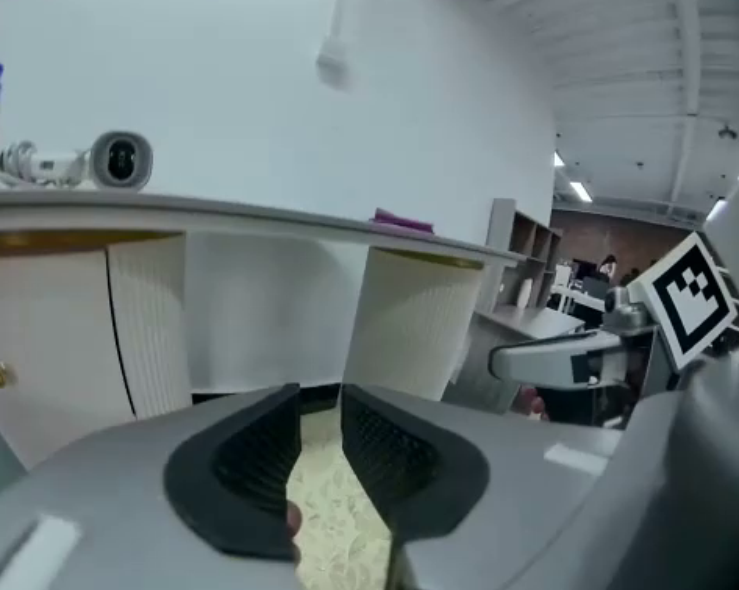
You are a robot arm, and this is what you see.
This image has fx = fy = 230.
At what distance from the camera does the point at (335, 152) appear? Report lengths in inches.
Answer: 28.1
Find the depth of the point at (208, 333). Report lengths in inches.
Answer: 26.3
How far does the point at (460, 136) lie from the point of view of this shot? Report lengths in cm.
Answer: 98.6
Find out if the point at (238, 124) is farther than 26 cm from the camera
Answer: Yes.
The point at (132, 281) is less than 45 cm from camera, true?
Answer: Yes.
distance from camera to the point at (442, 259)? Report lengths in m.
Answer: 0.472
